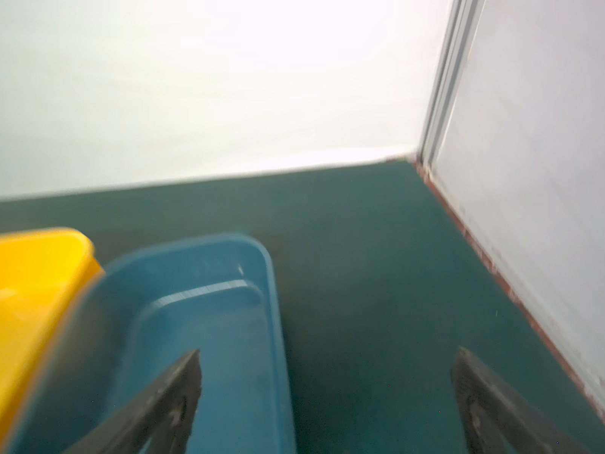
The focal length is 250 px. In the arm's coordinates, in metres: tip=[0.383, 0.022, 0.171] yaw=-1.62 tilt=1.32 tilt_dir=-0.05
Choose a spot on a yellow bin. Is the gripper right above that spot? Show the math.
Yellow bin: pixel (35, 271)
Spot straight below the gripper: (326, 450)
Error right in the image: about -0.329 m
Error up in the image: about 0.147 m
Image right, in the arm's axes = (cos(yaw), sin(yaw)) = (cos(-1.62), sin(-1.62)) = (-0.049, -0.999)
Image up, in the arm's axes = (-sin(yaw), cos(yaw)) = (0.999, -0.049)
Move = error right * image right + error up * image up = -0.329 * (-0.049, -0.999) + 0.147 * (0.999, -0.049) = (0.163, 0.321) m
New position = tip + move = (0.383, 0.022) + (0.163, 0.321) = (0.546, 0.343) m
Length of the move = sqrt(0.163^2 + 0.321^2) = 0.360 m
Lined up (within 0.02 m)? 0.360 >= 0.02, so no
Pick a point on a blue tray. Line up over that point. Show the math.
Blue tray: pixel (186, 295)
Spot straight below the gripper: (326, 450)
Error right in the image: about -0.153 m
Error up in the image: about 0.124 m
Image right, in the arm's axes = (cos(yaw), sin(yaw)) = (cos(-1.62), sin(-1.62)) = (-0.049, -0.999)
Image up, in the arm's axes = (-sin(yaw), cos(yaw)) = (0.999, -0.049)
Move = error right * image right + error up * image up = -0.153 * (-0.049, -0.999) + 0.124 * (0.999, -0.049) = (0.131, 0.147) m
New position = tip + move = (0.383, 0.022) + (0.131, 0.147) = (0.514, 0.169) m
Length of the move = sqrt(0.131^2 + 0.147^2) = 0.197 m
Lined up already (within 0.02 m)? 0.197 >= 0.02, so no
